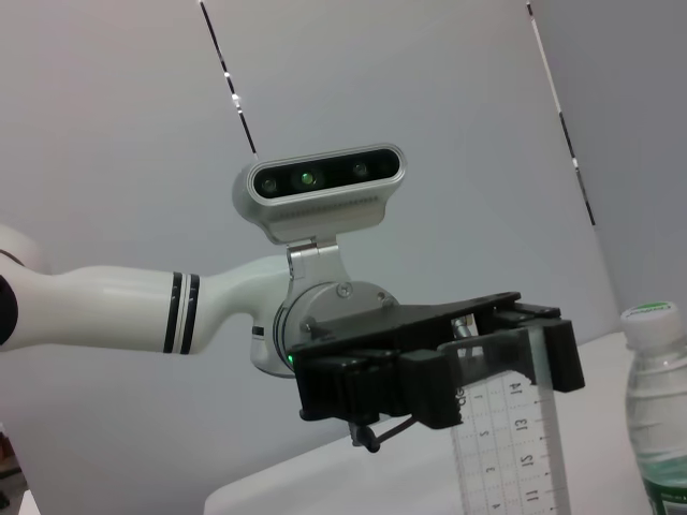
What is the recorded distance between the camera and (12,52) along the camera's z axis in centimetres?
77.4

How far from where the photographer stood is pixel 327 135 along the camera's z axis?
840mm

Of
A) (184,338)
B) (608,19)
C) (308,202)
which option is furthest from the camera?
(608,19)

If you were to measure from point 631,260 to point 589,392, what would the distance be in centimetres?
20.1

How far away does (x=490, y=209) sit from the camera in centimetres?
87.8

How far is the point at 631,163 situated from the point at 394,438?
432 mm

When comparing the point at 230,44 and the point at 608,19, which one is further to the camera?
the point at 230,44

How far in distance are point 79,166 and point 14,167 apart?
7.3 cm

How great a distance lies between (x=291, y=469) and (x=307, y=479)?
5.0 centimetres

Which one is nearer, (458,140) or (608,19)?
(608,19)

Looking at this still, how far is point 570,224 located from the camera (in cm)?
89.5

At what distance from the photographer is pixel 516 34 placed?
34.10 inches

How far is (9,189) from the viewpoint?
0.78 meters

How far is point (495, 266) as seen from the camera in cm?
88.4

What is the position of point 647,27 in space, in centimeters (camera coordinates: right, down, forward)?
(30.0, -23.4, 66.3)

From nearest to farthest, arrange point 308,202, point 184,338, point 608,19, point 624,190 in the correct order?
point 308,202, point 184,338, point 608,19, point 624,190

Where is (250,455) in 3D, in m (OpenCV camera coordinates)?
(-0.130, 0.255, 0.847)

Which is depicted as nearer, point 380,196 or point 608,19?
point 380,196

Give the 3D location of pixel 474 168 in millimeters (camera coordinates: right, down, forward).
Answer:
(166, -121, 871)

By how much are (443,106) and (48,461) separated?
0.67 meters

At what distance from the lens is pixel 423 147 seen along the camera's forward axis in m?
0.86

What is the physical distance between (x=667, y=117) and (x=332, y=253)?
0.47 m

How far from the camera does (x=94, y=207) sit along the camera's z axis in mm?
800
